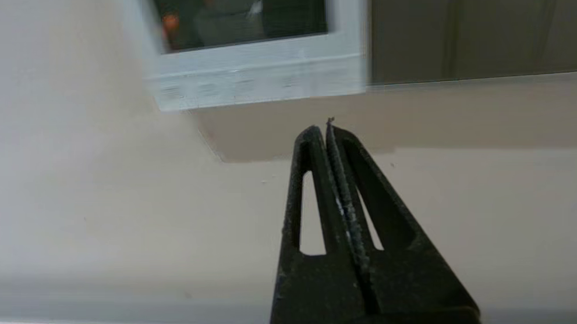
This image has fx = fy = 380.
nearer item, pixel (254, 3) vs pixel (53, 201): pixel (254, 3)
nearer item, the buttons @ (226, 86) vs pixel (146, 256): buttons @ (226, 86)
nearer item, pixel (520, 314) vs pixel (326, 41): pixel (326, 41)
nearer item, pixel (215, 288) vs pixel (332, 85): pixel (332, 85)
dist the buttons @ (226, 86) to pixel (520, 314) (millimeters): 238
